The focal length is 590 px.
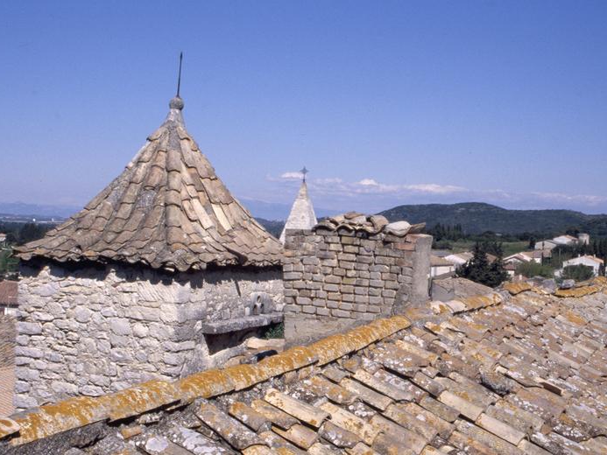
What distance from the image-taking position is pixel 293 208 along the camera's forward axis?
1894 centimetres

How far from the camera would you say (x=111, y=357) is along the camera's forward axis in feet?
20.3

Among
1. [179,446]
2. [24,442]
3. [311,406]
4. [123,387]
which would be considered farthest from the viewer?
[123,387]

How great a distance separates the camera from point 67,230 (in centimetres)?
673

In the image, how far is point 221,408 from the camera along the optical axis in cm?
294

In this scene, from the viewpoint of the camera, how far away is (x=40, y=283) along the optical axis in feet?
21.4

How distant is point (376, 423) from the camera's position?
3298 mm

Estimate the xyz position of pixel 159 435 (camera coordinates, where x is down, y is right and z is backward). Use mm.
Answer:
(917, -634, -2591)

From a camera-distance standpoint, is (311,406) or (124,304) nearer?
(311,406)

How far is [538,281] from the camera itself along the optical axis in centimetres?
1019

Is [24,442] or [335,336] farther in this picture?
[335,336]

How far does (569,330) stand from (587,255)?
65117 mm

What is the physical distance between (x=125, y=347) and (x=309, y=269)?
6.89 feet

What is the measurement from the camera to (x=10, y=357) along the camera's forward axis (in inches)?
916

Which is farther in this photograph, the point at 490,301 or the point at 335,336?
the point at 490,301

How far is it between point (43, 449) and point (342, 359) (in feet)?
6.97

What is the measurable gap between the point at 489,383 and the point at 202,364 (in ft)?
10.9

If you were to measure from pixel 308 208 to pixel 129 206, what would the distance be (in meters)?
12.6

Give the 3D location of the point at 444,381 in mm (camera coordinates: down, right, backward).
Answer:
(1054, 961, -4018)

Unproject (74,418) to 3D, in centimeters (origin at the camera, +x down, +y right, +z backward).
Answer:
(77, -92, -237)

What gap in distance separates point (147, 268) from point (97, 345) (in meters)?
1.06

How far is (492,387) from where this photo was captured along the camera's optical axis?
407 centimetres

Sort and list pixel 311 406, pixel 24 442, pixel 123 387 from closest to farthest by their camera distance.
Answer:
1. pixel 24 442
2. pixel 311 406
3. pixel 123 387
